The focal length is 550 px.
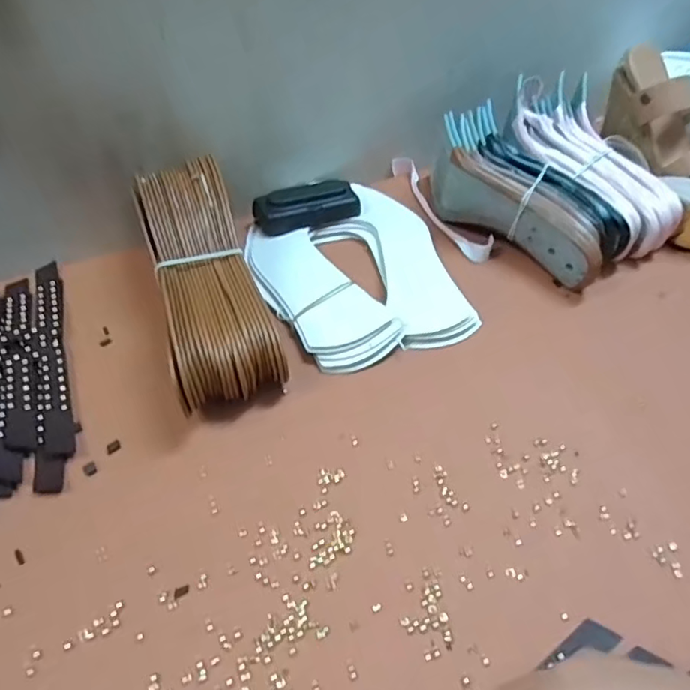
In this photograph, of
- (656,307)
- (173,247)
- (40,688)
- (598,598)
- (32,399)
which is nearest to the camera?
(40,688)

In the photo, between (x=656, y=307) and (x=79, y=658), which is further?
(x=656, y=307)

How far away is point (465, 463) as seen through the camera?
0.39 meters

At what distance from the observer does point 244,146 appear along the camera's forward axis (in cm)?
53.2

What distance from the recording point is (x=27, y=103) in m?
0.43

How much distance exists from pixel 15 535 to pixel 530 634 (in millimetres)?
316

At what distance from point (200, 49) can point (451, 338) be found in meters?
0.33

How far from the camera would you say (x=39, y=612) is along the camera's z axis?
1.013 ft

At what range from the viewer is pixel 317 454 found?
1.283 ft

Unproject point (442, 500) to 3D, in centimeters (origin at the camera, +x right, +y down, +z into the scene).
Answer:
(6.6, 10.5, 36.7)

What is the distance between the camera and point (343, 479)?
377mm

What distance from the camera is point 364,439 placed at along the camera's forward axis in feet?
1.31

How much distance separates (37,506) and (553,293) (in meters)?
0.46

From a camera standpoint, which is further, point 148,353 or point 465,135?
point 465,135

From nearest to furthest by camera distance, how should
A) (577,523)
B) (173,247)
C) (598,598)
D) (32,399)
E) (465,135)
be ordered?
(598,598) < (577,523) < (32,399) < (173,247) < (465,135)

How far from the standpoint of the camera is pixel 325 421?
16.11 inches

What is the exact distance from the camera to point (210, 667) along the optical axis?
0.970 feet

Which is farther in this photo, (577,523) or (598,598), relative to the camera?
(577,523)

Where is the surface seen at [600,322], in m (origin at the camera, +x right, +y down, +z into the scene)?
(0.232, -0.021, 0.496)

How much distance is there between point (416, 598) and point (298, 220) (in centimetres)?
36.8

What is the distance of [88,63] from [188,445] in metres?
0.32

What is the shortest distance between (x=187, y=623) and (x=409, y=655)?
0.415 ft

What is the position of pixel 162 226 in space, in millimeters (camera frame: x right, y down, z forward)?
(-150, -97, 447)
